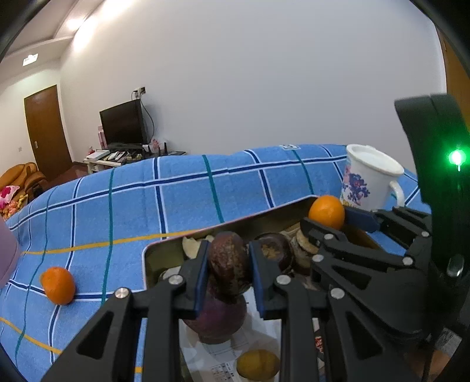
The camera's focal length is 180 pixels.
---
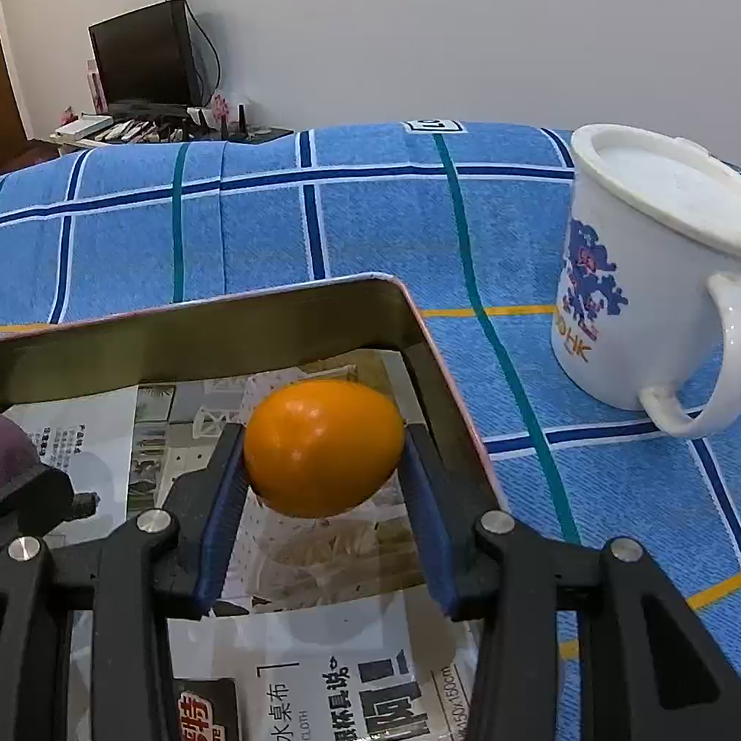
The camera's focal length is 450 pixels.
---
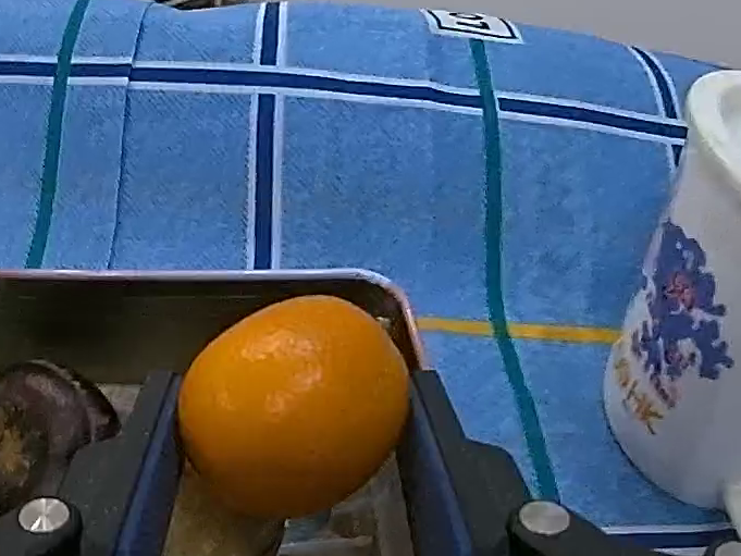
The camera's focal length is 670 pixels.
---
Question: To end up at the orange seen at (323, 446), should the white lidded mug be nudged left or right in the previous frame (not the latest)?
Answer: Left.

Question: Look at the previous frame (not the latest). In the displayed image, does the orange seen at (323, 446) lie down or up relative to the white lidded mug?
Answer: Down.

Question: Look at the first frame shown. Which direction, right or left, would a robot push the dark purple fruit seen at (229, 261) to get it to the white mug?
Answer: Right.

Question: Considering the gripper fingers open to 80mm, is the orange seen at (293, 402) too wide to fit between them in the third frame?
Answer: No.

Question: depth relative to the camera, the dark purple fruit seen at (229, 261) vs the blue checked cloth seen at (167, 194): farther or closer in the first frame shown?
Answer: Closer.

